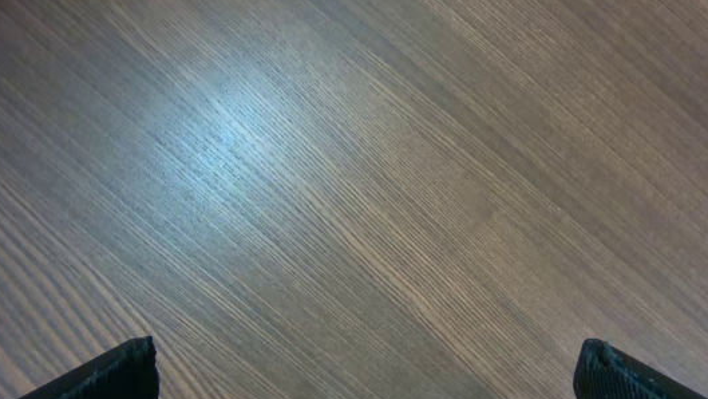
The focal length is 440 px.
Work out how far pixel (300, 360) is from the camera's viewpoint. [mm]
Answer: The depth is 284 mm.
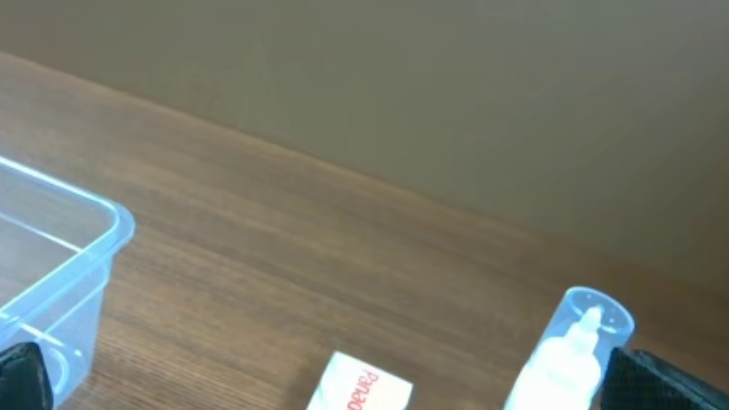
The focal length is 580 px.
Work out how far pixel (325, 173) is from the camera's viewpoint. [mm]
Answer: The depth is 623 mm.
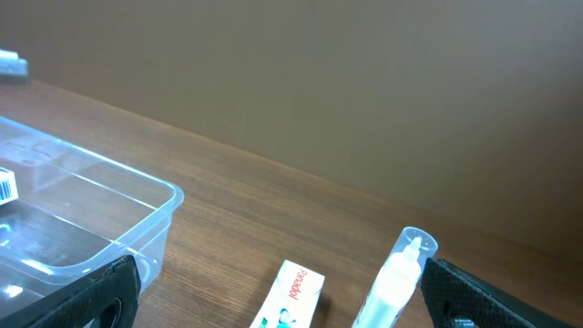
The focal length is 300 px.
Work out how far pixel (570, 146) is from the camera's viewpoint. [mm]
Answer: The depth is 510 mm.
